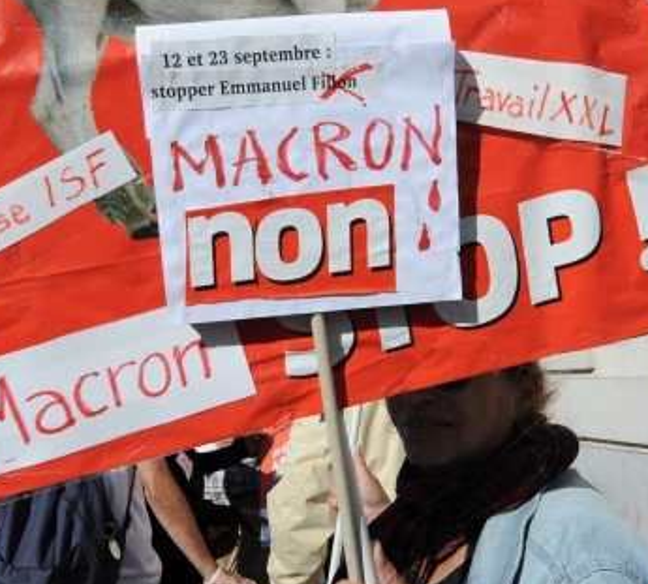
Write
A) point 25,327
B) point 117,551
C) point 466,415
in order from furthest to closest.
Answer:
point 117,551 > point 466,415 > point 25,327

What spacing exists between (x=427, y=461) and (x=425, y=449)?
0.07ft

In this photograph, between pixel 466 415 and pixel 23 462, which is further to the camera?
pixel 466 415

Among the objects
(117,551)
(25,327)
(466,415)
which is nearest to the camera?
(25,327)

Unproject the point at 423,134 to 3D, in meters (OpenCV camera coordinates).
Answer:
(0.16, -0.25, 1.37)

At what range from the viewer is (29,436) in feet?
4.35

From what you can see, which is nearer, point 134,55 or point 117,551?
point 134,55

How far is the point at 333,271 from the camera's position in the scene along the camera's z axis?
1.36 meters

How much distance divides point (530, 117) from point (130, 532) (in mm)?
2570

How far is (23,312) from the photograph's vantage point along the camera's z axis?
4.32 ft

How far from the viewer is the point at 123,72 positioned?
1.32 m

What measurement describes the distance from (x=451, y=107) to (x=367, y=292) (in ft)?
1.07

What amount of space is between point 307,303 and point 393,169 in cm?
25

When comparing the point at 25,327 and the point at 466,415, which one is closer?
the point at 25,327

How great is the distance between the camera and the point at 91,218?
1.32 metres

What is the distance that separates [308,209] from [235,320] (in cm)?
21

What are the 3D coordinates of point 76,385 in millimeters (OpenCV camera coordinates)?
(-385, 146, 1332)

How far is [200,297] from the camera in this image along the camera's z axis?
133cm

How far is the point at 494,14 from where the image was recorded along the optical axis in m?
1.44

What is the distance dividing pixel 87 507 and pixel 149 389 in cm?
199

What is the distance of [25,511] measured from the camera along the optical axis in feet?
10.2

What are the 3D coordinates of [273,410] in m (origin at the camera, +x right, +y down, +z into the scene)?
(-0.08, 0.19, 1.39)

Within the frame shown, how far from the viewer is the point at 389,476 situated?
3.02m
